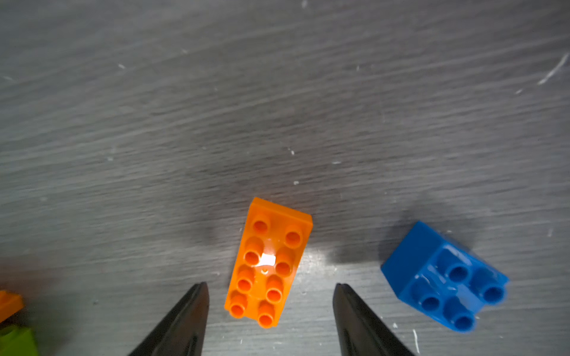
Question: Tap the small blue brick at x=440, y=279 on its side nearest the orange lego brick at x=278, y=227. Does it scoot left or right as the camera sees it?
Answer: Right.

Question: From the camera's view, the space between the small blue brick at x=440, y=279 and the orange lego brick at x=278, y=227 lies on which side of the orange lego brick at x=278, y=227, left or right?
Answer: Right.

